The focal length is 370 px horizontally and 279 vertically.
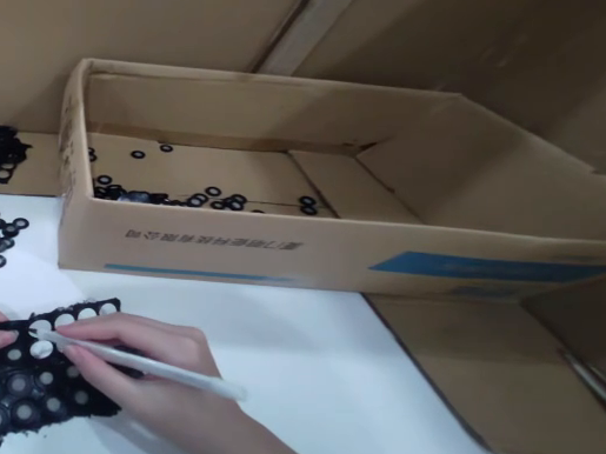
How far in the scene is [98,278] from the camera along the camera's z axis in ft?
1.169

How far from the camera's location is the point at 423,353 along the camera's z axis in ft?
1.657

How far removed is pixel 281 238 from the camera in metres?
0.349

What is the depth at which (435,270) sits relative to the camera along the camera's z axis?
18.43 inches

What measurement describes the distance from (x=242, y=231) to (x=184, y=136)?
1.023 feet

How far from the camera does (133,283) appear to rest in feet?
1.222

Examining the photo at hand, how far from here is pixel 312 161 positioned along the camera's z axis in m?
0.676

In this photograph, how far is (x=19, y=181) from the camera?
37.0cm

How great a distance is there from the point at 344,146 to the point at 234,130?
177 mm

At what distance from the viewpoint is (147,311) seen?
35.9 cm

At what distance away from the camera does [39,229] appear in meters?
0.348

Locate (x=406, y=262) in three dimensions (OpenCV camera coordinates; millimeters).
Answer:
(74, 37, 442)

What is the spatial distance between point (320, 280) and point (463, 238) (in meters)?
0.118

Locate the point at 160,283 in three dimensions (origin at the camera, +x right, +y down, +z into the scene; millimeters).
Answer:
(-118, 82, 390)

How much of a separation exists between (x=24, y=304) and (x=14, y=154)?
270mm

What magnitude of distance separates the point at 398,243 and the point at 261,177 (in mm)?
245

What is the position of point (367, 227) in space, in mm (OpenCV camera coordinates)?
(42, 0, 365)
